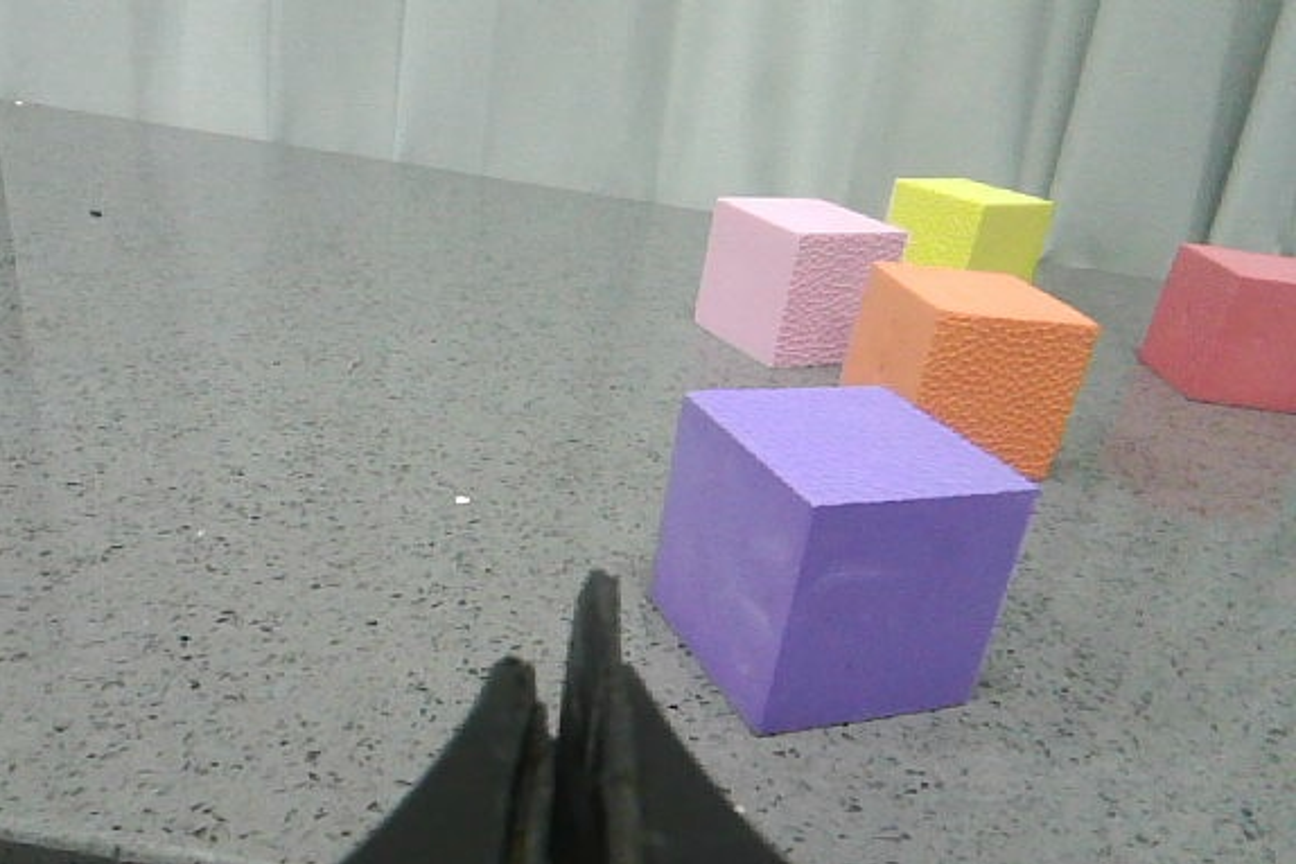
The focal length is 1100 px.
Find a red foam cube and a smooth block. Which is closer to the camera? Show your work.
Red foam cube: at (1222, 325), depth ≈ 50.2 cm
Smooth block: at (841, 535), depth ≈ 23.0 cm
Comparison: 23.0 < 50.2
Answer: smooth block
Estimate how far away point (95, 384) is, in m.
0.37
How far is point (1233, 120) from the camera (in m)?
0.71
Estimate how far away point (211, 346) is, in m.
0.42
